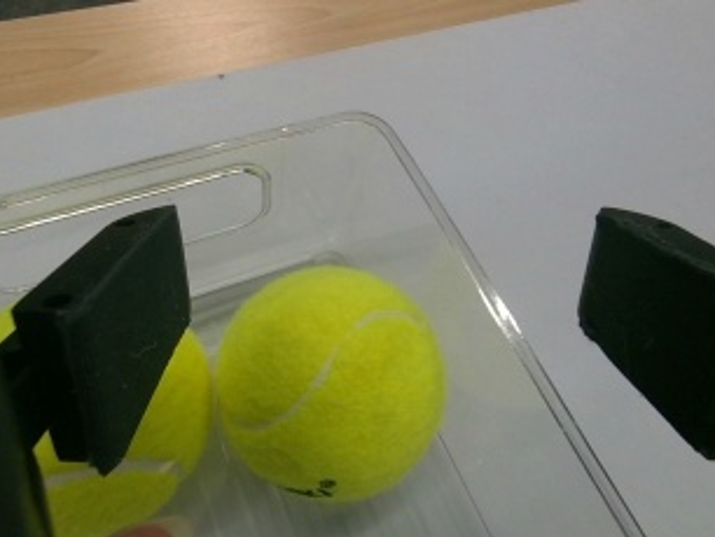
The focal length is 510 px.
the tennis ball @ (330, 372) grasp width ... 6.1cm.
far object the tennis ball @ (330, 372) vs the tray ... The tray.
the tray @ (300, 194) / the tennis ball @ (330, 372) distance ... 7.5cm.
